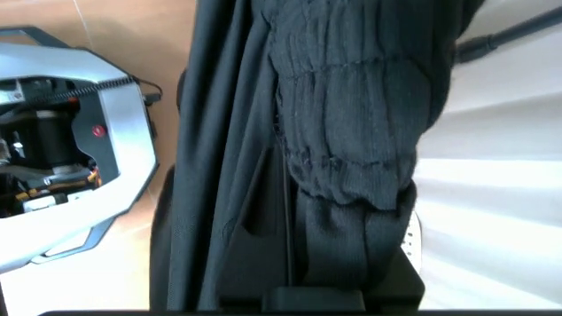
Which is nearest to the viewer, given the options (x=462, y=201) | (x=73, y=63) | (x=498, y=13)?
(x=498, y=13)

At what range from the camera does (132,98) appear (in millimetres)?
755

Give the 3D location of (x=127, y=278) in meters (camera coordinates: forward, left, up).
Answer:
(0.956, 0.520, -0.407)

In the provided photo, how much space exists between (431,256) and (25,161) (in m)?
1.310

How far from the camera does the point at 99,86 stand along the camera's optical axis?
0.725 meters

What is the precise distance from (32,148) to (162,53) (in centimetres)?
49.4

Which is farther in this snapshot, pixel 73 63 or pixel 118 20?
pixel 118 20

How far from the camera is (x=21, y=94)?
2.285 ft

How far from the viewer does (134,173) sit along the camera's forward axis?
75.8 centimetres

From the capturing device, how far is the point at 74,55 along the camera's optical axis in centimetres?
71.2

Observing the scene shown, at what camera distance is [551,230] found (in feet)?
2.195

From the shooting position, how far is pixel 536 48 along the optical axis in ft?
1.826

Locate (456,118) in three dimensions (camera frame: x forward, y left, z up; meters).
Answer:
(0.780, -0.481, 0.107)

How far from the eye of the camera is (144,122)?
76.8 centimetres

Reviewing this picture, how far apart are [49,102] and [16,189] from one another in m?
0.248

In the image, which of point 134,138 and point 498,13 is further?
point 134,138

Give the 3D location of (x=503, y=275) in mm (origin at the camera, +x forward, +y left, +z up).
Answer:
(851, -666, -352)

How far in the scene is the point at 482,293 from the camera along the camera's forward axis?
930 mm

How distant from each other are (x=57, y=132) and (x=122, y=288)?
55.9 cm

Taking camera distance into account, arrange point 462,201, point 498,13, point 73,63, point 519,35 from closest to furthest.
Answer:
point 519,35, point 498,13, point 73,63, point 462,201

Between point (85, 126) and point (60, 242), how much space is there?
1.006 ft

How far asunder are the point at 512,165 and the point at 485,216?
0.735 ft

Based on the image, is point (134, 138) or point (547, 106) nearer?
point (547, 106)
